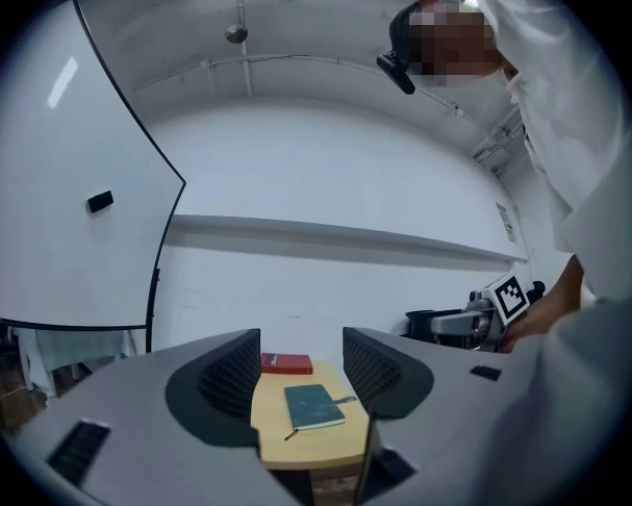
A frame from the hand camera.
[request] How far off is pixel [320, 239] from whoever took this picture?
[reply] The depth of pixel [320, 239] is 38.1 inches.
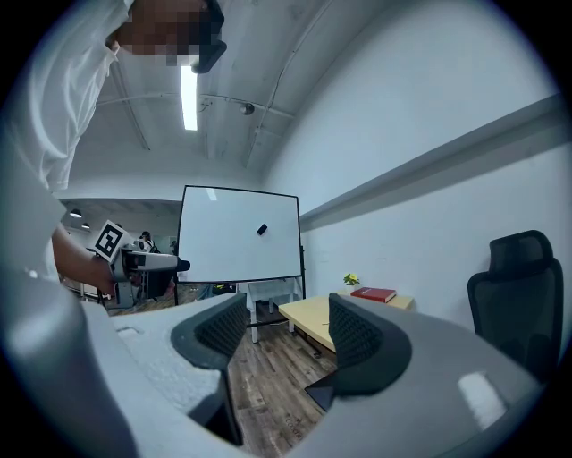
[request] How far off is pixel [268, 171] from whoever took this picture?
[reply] The depth of pixel [268, 171] is 106.6 inches.
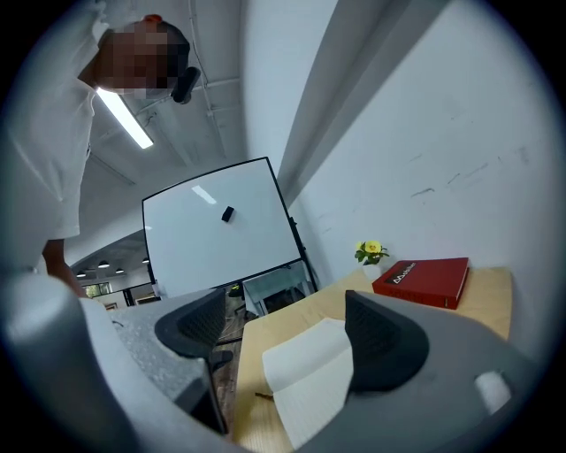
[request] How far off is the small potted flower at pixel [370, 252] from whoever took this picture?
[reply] The depth of the small potted flower at pixel [370, 252] is 16.2 inches.
